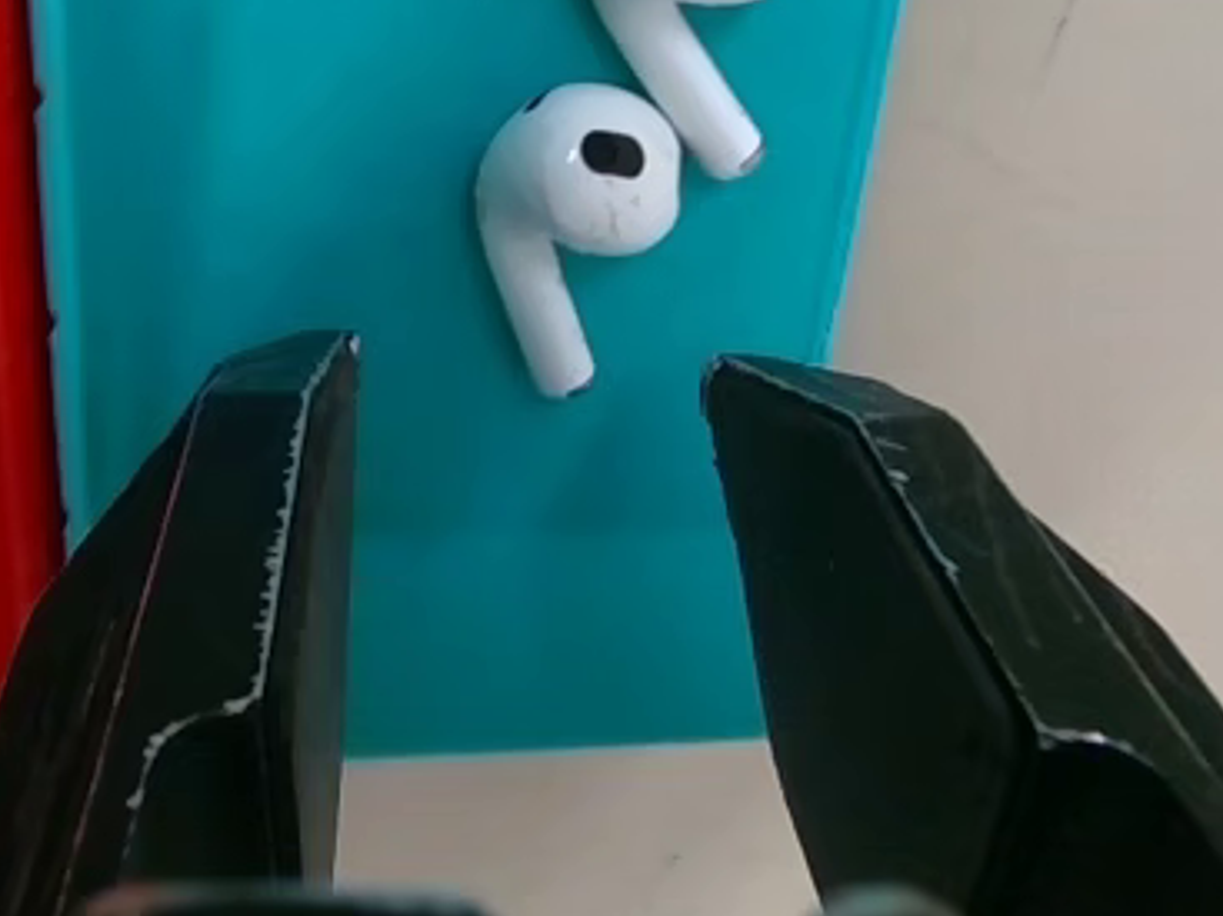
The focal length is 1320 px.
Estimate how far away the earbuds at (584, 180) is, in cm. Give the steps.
True size ≈ 2.2 cm
Edge pixels: (511, 318), (630, 94)
Size in the image = √((630 - 511)² + (318 - 94)²) = 254 px
Distance from the camera = focal length · true size / size in the image = 1320 · 2.2 / 254 = 11.4 cm
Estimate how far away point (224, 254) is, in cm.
11.4
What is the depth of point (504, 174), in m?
0.110
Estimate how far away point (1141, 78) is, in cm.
12.6
